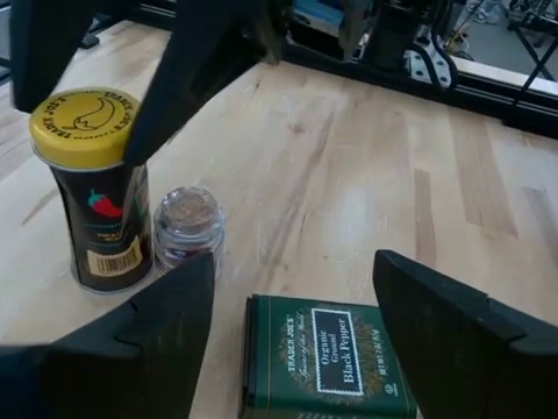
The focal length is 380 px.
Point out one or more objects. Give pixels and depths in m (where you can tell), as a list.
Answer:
- small glass jar [188, 227]
- green black-pepper tin [324, 356]: 0.181 m

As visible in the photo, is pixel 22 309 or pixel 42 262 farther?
pixel 42 262

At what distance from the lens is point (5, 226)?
0.237 meters

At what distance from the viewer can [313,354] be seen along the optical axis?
181 millimetres

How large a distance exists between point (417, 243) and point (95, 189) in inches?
9.12

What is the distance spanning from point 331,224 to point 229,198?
0.268 ft

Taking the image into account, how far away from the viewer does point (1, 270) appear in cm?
21.5

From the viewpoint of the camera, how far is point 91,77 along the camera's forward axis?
1.271 feet

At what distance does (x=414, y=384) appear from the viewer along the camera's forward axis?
0.284ft

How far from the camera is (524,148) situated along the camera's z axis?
0.431m

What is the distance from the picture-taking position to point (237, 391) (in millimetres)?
193

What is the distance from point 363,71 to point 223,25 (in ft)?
1.266

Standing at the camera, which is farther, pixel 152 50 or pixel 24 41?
pixel 152 50

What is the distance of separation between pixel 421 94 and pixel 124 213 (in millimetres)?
414

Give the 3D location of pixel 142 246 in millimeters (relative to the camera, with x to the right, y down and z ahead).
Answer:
(-79, 21, 212)

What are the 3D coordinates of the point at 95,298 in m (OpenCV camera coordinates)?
(-0.107, 0.052, 0.214)

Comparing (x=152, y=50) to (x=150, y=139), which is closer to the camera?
(x=150, y=139)

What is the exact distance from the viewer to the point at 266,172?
323 millimetres
